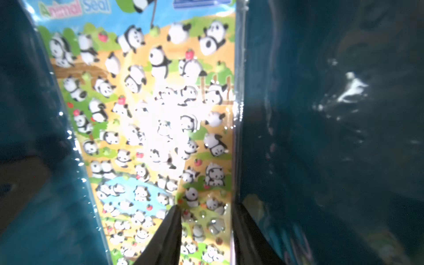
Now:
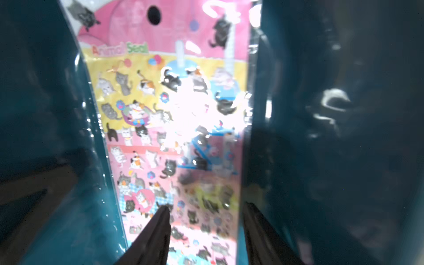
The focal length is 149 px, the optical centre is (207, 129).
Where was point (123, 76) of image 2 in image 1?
moved
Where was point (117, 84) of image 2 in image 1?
moved
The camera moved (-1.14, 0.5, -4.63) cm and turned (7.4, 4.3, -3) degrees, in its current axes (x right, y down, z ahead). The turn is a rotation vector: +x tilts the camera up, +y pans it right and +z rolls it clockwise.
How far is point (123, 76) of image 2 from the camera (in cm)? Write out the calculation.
Same point in image 1: it moved, so can't triangulate
Depth ≈ 9.2 cm
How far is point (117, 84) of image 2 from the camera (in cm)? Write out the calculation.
Same point in image 1: it moved, so can't triangulate
Depth ≈ 9.4 cm
